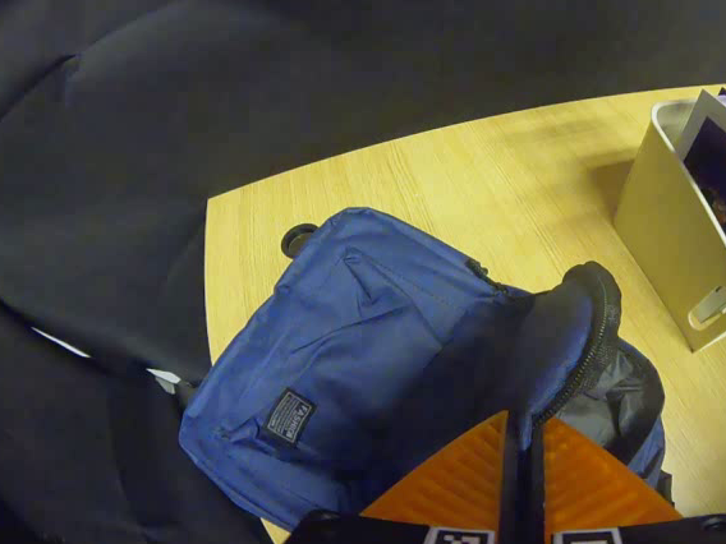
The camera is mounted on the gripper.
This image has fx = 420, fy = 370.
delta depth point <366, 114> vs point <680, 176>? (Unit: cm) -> Roughly 24.9 cm farther from the camera.
